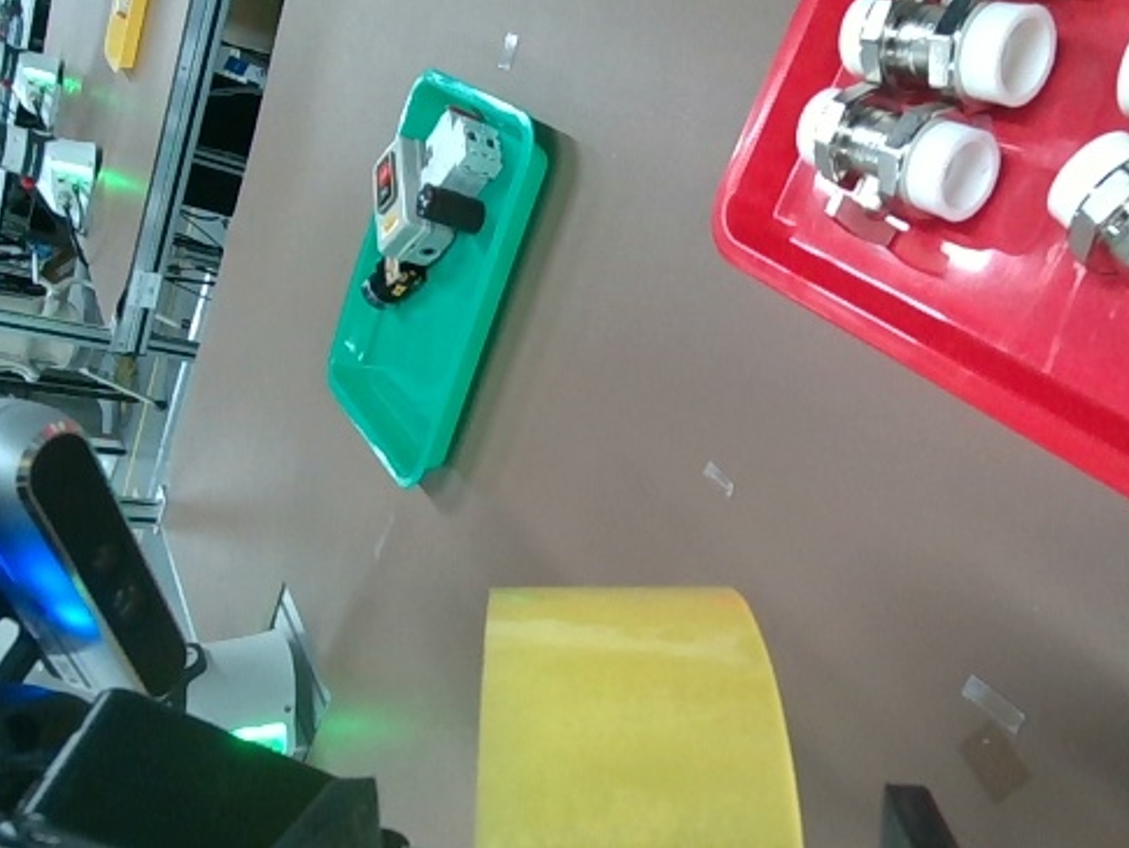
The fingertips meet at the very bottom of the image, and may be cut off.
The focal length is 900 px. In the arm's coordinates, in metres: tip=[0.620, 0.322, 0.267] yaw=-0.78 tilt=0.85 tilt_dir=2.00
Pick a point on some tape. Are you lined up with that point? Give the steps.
Tape: at (636, 781)
Where the gripper would land, going straight down: (640, 809)
Gap right in the image: about 0.009 m
Gap up in the image: about 0.006 m
Image right, in the arm's axes = (cos(yaw), sin(yaw)) = (cos(-0.78), sin(-0.78)) = (0.711, -0.703)
Image up, in the arm's axes = (-sin(yaw), cos(yaw)) = (0.703, 0.711)
Move = gap right * image right + gap up * image up = 0.009 * (0.711, -0.703) + 0.006 * (0.703, 0.711) = (0.011, -0.002) m
New position = tip + move = (0.620, 0.322) + (0.011, -0.002) = (0.631, 0.320) m
Length of the move = sqrt(0.011^2 + (-0.002)^2) = 0.011 m
Lined up (within 0.02 m)? 0.011 < 0.02, so yes
